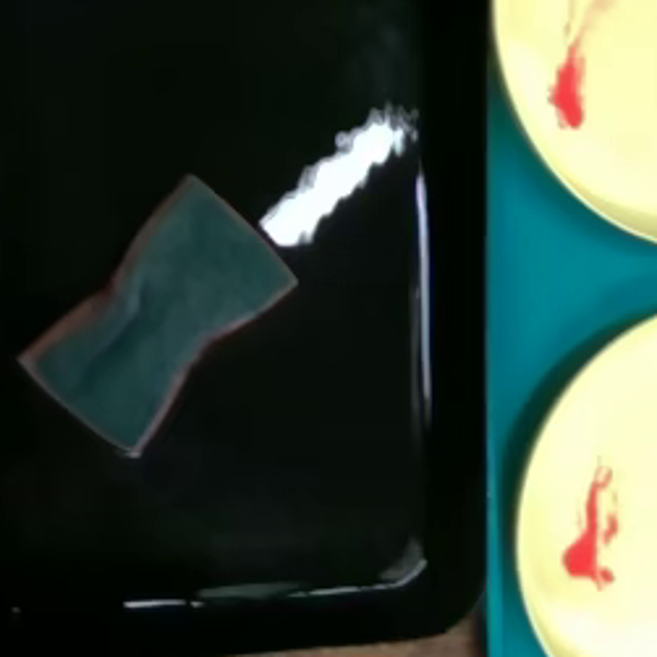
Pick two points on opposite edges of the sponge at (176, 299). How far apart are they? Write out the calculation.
Actual span: about 9.4 cm
Edge pixels: (71, 413), (247, 223)
Apparent span = sqrt((247 - 71)^2 + (413 - 223)^2) = 259 px
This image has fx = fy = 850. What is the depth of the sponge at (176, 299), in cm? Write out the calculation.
Depth = focal length * actual span / apparent span = 850 * 9.4 / 259 = 30.8 cm
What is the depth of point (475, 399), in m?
0.346
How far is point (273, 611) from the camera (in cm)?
33.5
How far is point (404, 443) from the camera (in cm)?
34.8
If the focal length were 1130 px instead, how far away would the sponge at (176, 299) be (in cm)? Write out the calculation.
Depth = focal length * actual span / apparent span = 1130 * 9.4 / 259 = 41.0 cm
